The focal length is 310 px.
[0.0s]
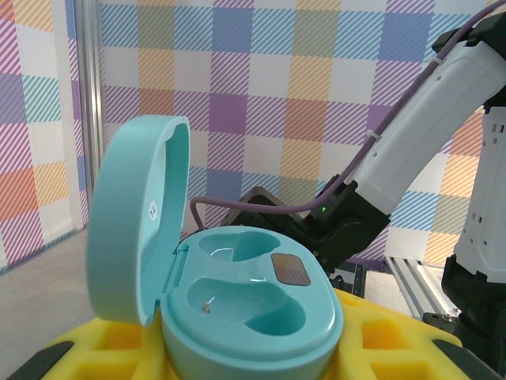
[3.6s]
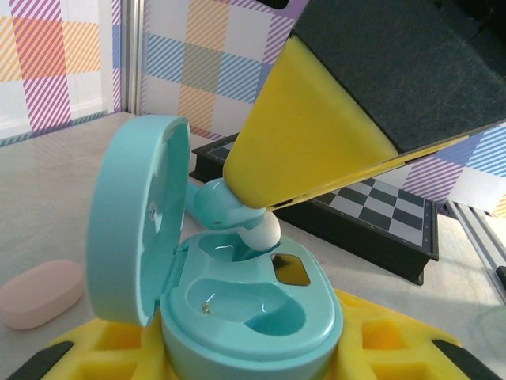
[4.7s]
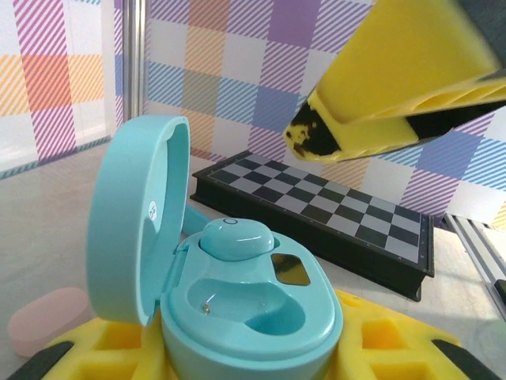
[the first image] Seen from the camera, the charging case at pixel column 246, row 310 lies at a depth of 2.6 inches.
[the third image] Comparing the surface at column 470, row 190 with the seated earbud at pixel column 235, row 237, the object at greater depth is the surface at column 470, row 190.
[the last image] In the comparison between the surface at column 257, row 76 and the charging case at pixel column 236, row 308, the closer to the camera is the charging case at pixel column 236, row 308.
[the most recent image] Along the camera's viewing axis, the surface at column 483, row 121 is 21.9 inches out.
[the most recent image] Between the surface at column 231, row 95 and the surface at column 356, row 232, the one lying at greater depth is the surface at column 231, row 95.
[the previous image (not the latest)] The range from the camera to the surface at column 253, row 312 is 2.6 inches.
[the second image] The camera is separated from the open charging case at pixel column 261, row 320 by 2.6 inches.
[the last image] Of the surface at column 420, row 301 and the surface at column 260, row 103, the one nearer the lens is the surface at column 420, row 301.
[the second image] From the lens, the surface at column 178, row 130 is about 3.1 inches away.
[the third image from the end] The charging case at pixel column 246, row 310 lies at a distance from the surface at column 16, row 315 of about 21.0 inches.
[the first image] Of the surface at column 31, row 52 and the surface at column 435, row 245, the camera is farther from the surface at column 435, row 245.
